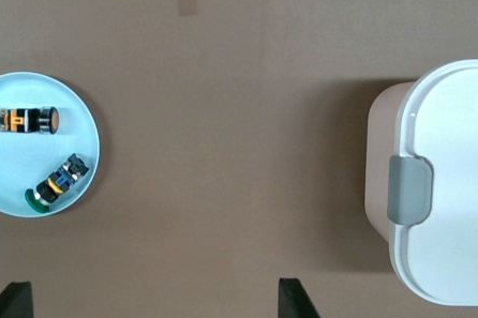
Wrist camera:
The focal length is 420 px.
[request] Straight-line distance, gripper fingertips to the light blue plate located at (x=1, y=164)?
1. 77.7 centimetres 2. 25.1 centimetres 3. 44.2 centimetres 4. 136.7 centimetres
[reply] 3.
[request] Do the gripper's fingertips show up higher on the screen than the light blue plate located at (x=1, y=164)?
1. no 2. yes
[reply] 1.
